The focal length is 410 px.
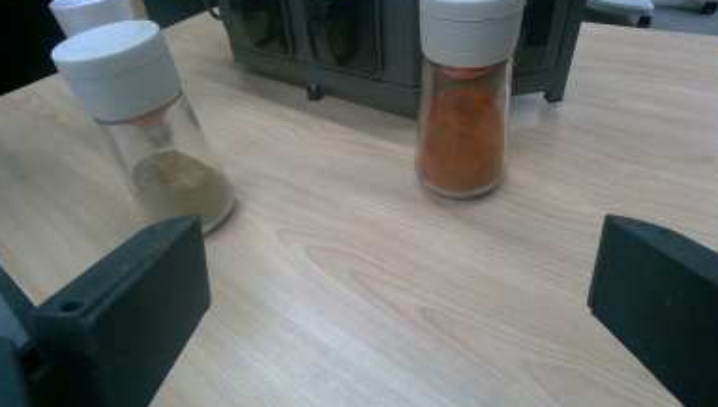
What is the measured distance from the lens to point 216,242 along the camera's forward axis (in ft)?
0.983

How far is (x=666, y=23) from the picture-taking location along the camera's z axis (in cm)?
168.2

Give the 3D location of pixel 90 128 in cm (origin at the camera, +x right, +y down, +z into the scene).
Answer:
(-29.9, -8.4, 45.3)

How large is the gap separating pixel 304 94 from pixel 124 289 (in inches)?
16.34

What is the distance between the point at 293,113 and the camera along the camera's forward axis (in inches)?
16.82

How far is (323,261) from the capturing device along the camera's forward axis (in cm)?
27.5

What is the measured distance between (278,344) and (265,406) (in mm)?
34

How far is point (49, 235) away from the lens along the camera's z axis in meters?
0.326

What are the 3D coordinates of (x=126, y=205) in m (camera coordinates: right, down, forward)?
(-0.196, 0.002, 0.343)

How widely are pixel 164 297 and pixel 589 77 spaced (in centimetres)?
45.9

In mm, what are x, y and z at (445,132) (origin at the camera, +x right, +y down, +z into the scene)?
(57, -47, 269)

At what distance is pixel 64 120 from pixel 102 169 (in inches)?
5.67

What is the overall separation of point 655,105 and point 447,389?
1.086 ft

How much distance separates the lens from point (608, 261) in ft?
0.295

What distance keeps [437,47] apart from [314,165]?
15.7cm

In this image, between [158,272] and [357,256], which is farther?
[357,256]

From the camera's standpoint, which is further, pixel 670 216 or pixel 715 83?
pixel 715 83

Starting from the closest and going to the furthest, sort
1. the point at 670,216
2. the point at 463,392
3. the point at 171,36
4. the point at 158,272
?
1. the point at 158,272
2. the point at 463,392
3. the point at 670,216
4. the point at 171,36

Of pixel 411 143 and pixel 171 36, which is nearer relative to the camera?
pixel 411 143

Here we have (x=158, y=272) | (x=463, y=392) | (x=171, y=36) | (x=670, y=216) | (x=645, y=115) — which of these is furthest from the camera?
(x=171, y=36)

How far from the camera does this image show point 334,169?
13.72 inches

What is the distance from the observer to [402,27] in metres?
0.319

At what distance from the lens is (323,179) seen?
1.116ft
